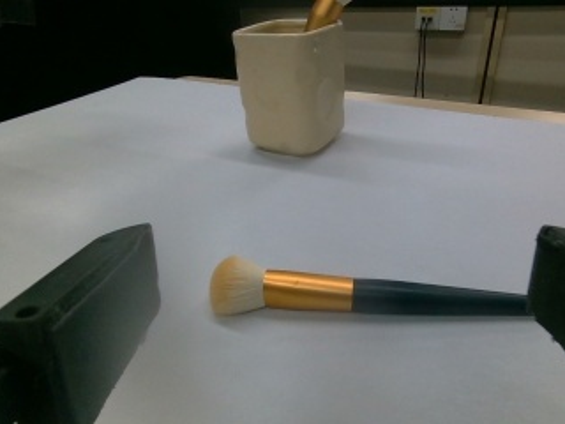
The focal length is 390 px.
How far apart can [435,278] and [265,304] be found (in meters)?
0.10

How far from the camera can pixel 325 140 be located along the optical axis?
0.36 m

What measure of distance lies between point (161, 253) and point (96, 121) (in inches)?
13.16

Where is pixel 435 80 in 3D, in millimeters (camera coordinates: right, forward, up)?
(581, 1418, 500)

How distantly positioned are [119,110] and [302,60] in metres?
0.34

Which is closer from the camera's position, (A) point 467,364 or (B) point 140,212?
(A) point 467,364

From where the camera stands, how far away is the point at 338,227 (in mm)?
264

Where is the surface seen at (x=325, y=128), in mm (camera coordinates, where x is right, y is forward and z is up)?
(41, 355, 78)

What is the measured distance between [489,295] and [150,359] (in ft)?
0.56

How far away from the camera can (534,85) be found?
1270 millimetres

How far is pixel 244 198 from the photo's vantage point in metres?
0.31

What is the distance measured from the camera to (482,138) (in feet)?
1.18

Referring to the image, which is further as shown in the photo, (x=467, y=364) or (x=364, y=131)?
(x=364, y=131)

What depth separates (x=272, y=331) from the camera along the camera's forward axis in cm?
19.5

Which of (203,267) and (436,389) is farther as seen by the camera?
(203,267)

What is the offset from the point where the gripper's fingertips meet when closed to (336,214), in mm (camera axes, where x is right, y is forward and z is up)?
(23, 165, 4)

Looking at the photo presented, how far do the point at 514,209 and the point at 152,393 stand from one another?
0.25m

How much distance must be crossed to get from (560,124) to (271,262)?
0.34m

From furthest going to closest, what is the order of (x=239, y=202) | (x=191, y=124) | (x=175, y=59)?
1. (x=175, y=59)
2. (x=191, y=124)
3. (x=239, y=202)

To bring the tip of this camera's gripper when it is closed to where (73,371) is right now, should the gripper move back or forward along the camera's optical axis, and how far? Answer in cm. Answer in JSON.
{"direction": "back", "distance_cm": 5.0}

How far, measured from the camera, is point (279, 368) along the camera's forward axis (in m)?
0.18

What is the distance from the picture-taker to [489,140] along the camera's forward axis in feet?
1.16

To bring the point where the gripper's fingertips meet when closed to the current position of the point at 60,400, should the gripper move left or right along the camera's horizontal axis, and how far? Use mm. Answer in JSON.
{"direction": "left", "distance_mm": 50}

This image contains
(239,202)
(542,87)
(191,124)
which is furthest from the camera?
(542,87)

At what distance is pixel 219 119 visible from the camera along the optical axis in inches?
18.65

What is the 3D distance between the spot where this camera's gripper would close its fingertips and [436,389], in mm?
97

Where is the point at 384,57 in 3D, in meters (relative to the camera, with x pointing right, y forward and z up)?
(0.398, 1.476, 0.606)
